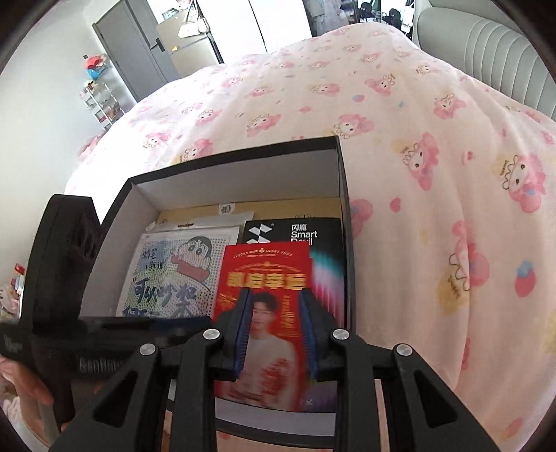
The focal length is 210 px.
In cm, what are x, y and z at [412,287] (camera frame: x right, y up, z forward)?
(13.0, -4.9, 17.0)

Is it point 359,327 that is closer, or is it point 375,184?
point 359,327

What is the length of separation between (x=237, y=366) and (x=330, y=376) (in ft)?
0.110

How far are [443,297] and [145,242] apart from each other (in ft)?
1.201

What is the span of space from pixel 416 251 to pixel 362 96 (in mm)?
345

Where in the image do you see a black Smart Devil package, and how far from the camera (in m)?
(313, 233), 0.208 m

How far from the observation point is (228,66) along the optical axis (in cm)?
71.7

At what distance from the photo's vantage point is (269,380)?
5.62 inches

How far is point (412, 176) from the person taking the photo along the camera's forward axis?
0.741 ft

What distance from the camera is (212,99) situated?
55.7cm

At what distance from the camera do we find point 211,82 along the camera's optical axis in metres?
0.658

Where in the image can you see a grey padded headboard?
[493,56]

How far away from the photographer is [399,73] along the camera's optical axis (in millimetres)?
327

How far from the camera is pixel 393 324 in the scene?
0.161 meters

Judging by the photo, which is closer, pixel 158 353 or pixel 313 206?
pixel 158 353

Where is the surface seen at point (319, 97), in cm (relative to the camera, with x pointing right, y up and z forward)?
(9.8, 30.7, 40.2)

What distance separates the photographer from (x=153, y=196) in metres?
0.285

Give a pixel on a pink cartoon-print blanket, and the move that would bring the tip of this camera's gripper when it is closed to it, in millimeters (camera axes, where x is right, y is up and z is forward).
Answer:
[434,156], offset (211, 141, 84)

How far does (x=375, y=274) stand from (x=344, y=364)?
14.9 cm

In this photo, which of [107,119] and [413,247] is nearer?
[413,247]

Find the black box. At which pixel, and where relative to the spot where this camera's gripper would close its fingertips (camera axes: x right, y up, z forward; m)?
[243,158], offset (-0.035, 0.120, 0.092)
